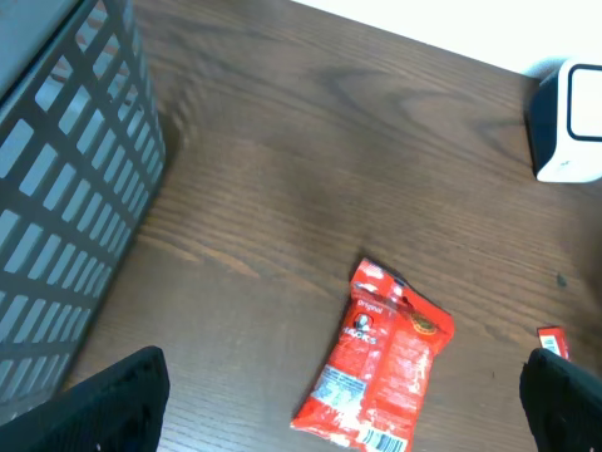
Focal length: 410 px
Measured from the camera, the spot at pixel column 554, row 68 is 49.5 cm away.
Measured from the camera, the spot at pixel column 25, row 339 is 25.9 cm away.
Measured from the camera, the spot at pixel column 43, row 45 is 18.1 cm away.
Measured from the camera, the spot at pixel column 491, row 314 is 42.0 cm away.
